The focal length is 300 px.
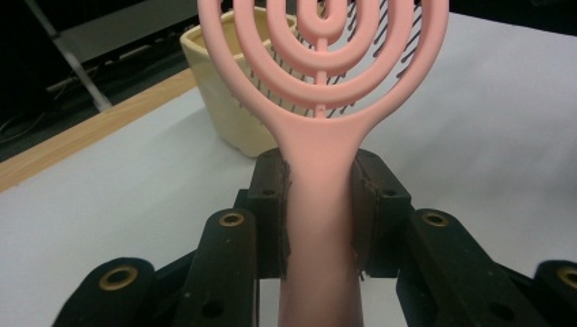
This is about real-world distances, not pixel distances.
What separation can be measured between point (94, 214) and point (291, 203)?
0.872ft

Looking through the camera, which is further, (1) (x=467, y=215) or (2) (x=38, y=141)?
(2) (x=38, y=141)

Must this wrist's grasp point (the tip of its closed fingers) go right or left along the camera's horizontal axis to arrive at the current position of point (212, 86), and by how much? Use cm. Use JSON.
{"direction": "left", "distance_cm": 7.2}

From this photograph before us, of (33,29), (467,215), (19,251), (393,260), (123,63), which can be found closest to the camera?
(393,260)

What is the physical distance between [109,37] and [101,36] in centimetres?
3.5

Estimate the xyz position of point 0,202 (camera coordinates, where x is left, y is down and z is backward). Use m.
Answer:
(0.292, 0.039, -0.298)

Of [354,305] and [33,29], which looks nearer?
[354,305]

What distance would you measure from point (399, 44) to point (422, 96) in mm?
282

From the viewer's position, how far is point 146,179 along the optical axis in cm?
29.6

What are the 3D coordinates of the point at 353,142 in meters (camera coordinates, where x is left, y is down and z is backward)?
(-0.018, -0.006, -0.082)

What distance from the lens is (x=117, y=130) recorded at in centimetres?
35.8

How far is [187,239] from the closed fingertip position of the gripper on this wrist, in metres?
0.169

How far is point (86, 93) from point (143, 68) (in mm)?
343

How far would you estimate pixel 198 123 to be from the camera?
0.348 meters

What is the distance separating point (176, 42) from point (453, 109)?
2050 mm

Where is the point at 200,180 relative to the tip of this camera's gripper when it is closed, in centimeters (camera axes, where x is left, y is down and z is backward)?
(9.5, 0.9, -17.3)

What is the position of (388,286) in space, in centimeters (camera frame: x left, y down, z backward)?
(-6.8, 8.3, -20.0)

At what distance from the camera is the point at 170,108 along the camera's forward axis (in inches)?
14.79

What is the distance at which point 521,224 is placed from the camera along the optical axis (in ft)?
0.717

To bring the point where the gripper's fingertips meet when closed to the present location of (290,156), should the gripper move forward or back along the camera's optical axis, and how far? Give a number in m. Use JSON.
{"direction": "back", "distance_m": 0.032}

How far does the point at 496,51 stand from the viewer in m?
0.373

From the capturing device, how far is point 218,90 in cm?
24.2

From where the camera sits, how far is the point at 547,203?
0.227m

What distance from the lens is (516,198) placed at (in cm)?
23.3

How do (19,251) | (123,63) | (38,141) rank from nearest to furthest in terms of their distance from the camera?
(19,251) < (38,141) < (123,63)

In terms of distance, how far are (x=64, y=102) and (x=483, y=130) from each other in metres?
1.957

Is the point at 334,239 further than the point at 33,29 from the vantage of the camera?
No
